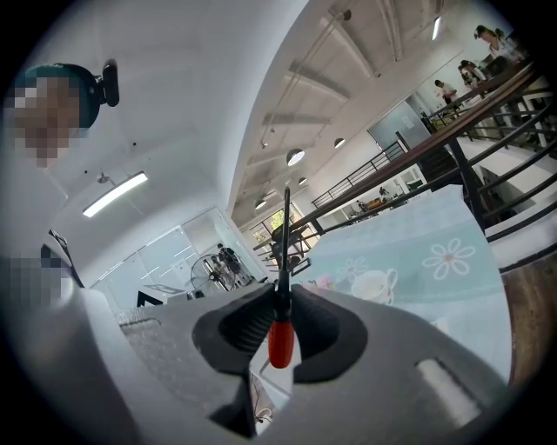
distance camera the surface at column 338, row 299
0.07m
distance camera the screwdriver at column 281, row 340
0.10m
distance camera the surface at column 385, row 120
3.60m
